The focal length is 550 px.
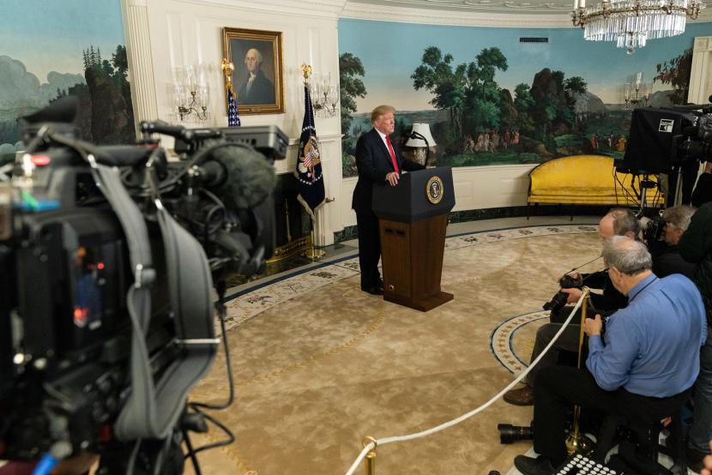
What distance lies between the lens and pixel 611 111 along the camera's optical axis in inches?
382

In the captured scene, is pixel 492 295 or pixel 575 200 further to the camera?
pixel 575 200

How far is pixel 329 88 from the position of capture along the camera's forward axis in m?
7.46

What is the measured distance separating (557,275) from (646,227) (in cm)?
268

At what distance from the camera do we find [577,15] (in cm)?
545

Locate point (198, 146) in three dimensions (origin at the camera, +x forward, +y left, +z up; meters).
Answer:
(1.44, 0.41, 0.24)

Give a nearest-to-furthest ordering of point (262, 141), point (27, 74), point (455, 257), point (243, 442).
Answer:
point (262, 141)
point (243, 442)
point (27, 74)
point (455, 257)

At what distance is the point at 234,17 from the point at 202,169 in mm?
5576

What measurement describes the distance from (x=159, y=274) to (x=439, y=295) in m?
4.65

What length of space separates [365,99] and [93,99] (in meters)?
4.27

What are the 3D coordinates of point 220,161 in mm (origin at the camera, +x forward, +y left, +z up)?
(1345, 329, 185)

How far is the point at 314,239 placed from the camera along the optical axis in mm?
7804

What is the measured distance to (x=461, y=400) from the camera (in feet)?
12.3

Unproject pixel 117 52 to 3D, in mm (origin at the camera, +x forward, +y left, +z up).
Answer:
(5203, 2225, 1729)

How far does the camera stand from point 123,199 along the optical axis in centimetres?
105

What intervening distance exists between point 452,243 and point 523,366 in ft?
12.6

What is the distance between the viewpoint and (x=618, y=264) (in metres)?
2.73

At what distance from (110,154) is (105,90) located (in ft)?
14.8

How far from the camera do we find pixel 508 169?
32.3 ft

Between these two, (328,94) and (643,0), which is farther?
(328,94)

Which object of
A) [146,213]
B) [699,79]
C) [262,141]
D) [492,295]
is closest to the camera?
[146,213]

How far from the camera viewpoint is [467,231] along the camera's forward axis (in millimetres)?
8683

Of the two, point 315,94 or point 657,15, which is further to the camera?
point 315,94
